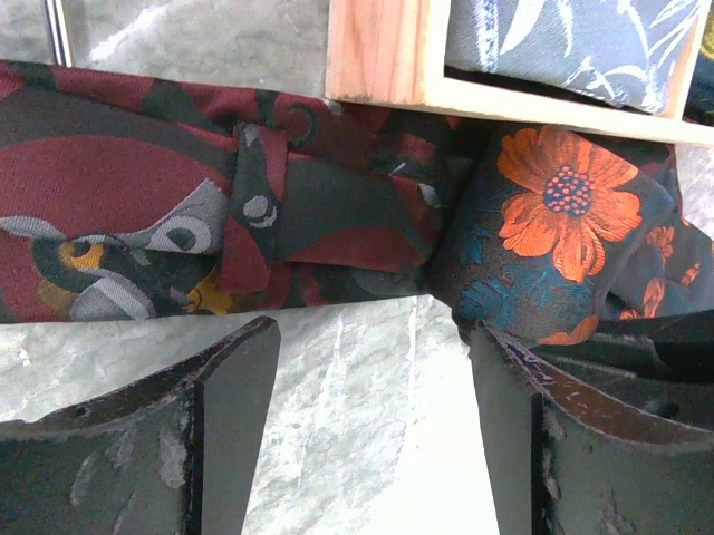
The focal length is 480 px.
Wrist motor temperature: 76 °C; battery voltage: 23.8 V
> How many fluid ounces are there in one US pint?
16 fluid ounces
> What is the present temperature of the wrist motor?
The wrist motor temperature is 76 °C.
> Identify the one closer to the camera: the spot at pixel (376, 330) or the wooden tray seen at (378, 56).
the wooden tray seen at (378, 56)
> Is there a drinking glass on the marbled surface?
No, there is not.
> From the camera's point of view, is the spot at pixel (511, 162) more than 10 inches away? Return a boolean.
false
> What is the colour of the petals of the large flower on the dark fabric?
Orange
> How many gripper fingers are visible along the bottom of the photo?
Two gripper fingers are visible.
